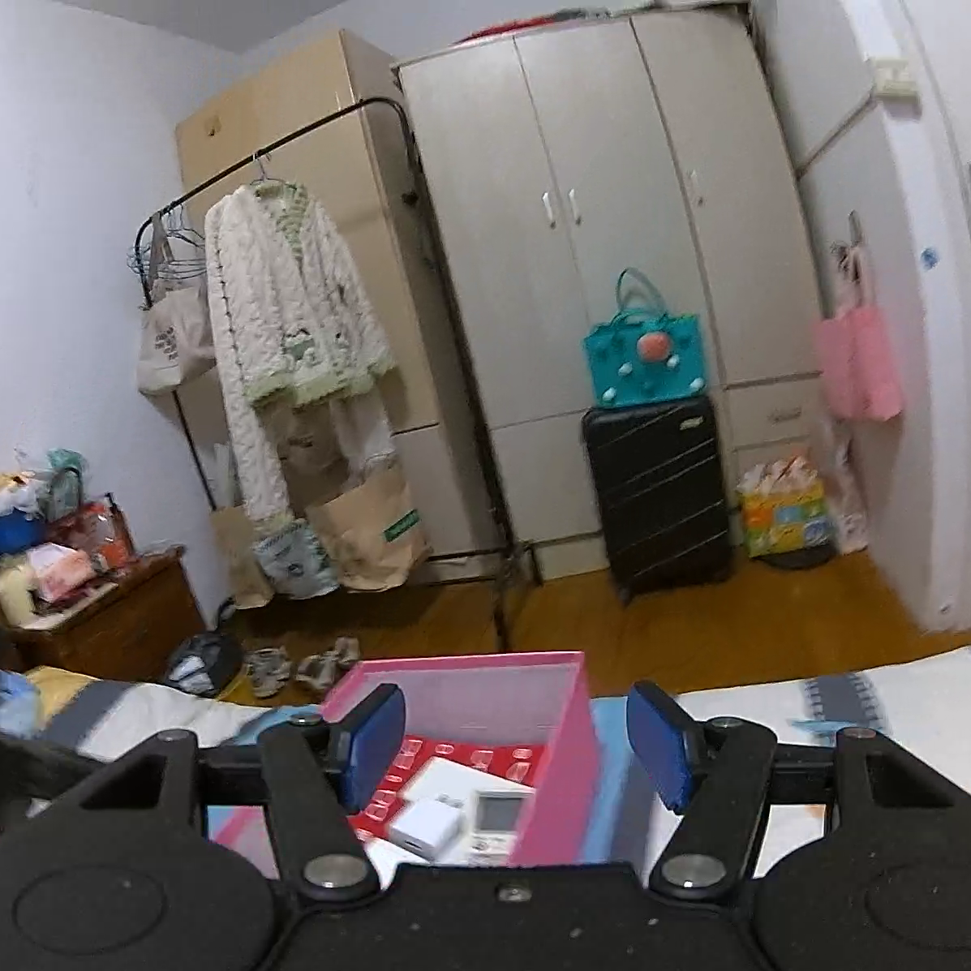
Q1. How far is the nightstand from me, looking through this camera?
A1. ~114 centimetres

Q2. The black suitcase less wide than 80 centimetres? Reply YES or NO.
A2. YES

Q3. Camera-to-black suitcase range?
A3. ~152 centimetres

